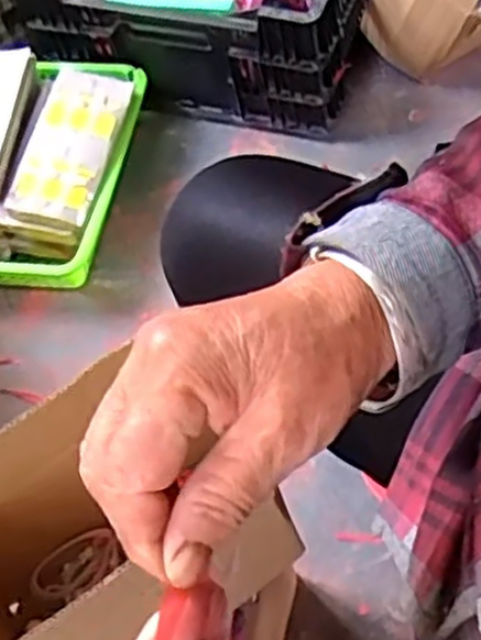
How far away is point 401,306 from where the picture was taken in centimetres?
27.9

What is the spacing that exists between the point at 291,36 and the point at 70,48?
335 millimetres

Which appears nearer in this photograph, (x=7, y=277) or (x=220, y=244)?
(x=220, y=244)

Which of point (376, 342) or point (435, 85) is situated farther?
point (435, 85)

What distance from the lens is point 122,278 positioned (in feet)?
3.350

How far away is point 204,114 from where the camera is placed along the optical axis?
43.63 inches

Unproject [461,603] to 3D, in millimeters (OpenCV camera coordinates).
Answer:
(78, 99, 280)

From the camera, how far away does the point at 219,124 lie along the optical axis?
110.7 cm

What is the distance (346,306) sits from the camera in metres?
0.269

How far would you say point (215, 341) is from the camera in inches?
9.95

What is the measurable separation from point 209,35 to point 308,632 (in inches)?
26.65

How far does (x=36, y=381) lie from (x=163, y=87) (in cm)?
42.8

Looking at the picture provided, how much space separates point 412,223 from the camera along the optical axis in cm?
28.7

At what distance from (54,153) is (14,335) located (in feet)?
0.708

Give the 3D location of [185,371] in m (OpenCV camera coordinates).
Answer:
(-0.016, 0.015, 0.249)

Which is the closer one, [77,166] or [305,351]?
[305,351]

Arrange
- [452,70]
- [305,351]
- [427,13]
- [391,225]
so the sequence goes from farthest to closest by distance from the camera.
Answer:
1. [452,70]
2. [427,13]
3. [391,225]
4. [305,351]

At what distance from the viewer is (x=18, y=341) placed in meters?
0.991

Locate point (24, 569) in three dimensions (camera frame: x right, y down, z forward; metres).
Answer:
(-0.149, 0.175, 0.604)

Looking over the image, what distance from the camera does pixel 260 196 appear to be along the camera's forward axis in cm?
52.1

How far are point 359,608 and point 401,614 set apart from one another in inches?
1.52

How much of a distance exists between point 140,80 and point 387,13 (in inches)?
12.96

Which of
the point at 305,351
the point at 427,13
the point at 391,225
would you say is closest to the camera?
the point at 305,351
